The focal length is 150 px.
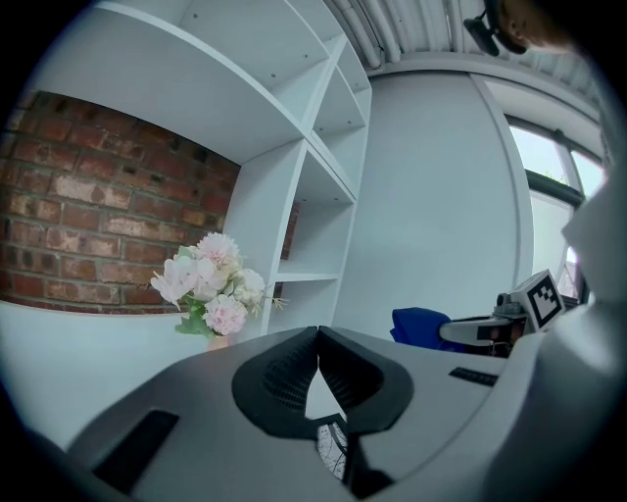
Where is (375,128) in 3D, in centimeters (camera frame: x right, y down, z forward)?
(38.8, -81.0, 76.5)

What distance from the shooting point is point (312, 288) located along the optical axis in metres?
0.50

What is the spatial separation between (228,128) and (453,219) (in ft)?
2.79

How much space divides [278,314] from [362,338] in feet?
1.79

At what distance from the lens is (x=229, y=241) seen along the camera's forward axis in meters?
0.19

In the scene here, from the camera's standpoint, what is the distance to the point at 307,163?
28.5 centimetres

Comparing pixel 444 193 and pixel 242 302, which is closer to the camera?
pixel 242 302

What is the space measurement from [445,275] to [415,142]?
72.2cm

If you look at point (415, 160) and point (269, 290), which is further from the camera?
point (415, 160)

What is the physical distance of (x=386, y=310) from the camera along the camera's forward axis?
65.0 centimetres

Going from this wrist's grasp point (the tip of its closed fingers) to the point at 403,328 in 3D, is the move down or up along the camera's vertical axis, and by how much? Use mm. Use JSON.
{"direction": "down", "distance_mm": 66}

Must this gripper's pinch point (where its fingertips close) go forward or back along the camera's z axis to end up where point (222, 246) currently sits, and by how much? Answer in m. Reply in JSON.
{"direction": "forward", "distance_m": 0.066}

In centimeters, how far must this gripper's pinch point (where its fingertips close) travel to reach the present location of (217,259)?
14.6

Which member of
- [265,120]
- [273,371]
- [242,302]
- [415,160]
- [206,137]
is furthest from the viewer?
[415,160]

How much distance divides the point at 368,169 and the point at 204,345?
1.07m

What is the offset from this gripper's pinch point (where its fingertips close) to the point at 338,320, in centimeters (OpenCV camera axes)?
(11.6, 32.2, 67.0)

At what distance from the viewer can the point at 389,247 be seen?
0.68m

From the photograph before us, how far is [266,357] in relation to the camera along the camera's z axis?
0.07 meters

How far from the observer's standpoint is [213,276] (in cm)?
15.1

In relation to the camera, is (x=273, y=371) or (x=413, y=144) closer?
(x=273, y=371)

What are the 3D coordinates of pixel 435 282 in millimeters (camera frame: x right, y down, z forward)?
(525, 133, 546)

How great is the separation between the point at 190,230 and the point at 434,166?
1053 mm

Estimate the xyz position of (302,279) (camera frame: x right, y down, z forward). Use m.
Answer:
(-0.028, 0.055, 0.297)

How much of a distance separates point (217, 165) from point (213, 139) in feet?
0.45

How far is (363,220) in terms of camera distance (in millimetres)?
765

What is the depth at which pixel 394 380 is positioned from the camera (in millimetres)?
44

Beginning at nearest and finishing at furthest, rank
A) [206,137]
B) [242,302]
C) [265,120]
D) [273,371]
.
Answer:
[273,371], [242,302], [265,120], [206,137]
